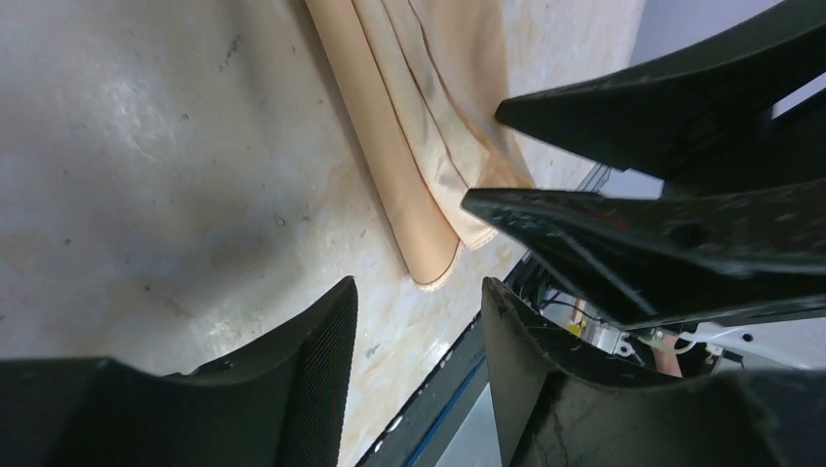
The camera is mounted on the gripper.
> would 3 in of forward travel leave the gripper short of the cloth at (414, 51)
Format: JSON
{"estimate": false}
